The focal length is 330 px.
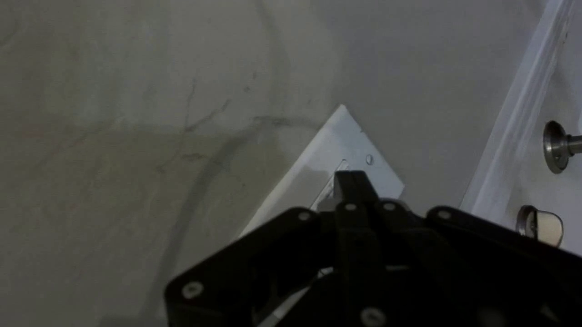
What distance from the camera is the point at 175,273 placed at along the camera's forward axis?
15.6 centimetres

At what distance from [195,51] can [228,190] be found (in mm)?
72

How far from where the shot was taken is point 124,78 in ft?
0.487

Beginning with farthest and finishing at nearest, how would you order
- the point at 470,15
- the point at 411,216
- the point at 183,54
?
the point at 470,15
the point at 183,54
the point at 411,216

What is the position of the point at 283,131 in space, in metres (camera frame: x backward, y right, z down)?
(-0.195, -0.005, -0.019)

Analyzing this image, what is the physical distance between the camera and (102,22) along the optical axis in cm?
14.5

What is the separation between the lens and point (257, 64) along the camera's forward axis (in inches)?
7.37

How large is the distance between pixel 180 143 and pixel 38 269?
7.5cm

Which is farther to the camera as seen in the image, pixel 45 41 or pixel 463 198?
pixel 463 198

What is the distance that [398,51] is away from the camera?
0.258 meters

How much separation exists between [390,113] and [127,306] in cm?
20.6

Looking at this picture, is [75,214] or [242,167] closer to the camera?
[75,214]

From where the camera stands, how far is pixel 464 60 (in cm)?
31.4

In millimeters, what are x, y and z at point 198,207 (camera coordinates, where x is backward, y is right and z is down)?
(-164, -46, 21)

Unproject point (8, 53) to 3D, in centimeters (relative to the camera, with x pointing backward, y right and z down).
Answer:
(-12.7, -10.7, -4.2)

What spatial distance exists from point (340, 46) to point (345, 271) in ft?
0.577

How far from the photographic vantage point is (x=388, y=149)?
0.247 m

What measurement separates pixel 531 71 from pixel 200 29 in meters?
0.389

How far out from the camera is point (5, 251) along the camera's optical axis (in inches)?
4.86

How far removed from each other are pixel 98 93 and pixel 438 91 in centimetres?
25.6

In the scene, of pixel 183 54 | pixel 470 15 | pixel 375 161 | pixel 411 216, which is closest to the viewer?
pixel 411 216

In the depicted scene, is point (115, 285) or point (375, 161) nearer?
point (115, 285)

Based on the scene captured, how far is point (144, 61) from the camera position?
15.4 cm
